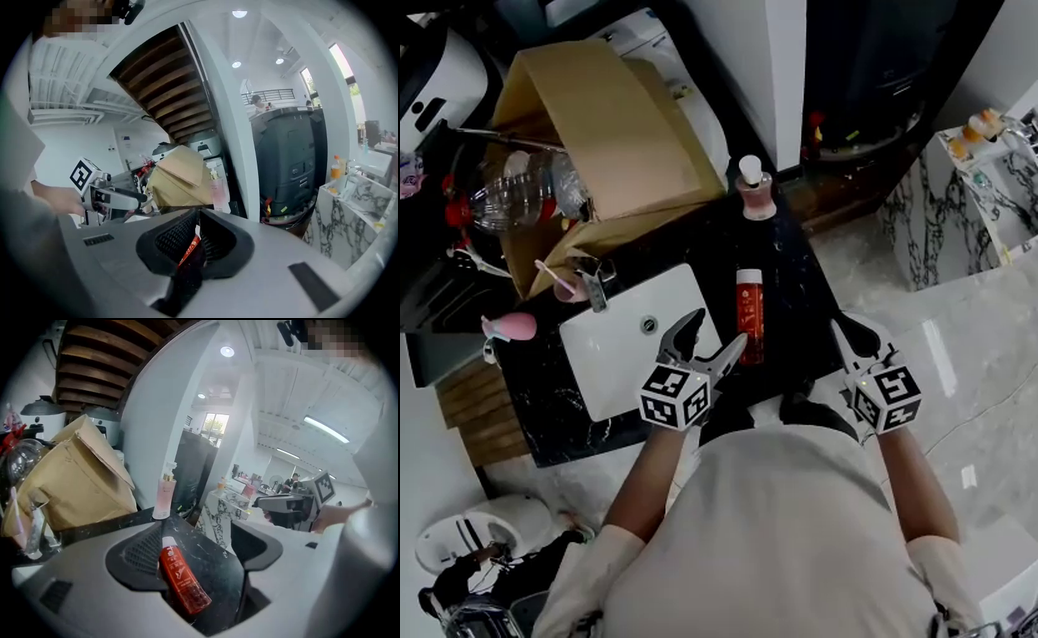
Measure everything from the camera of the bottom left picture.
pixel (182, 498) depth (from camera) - 43.0 in
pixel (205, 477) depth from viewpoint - 60.5 in
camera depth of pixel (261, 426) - 113.6 in
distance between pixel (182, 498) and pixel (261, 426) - 149.6 in
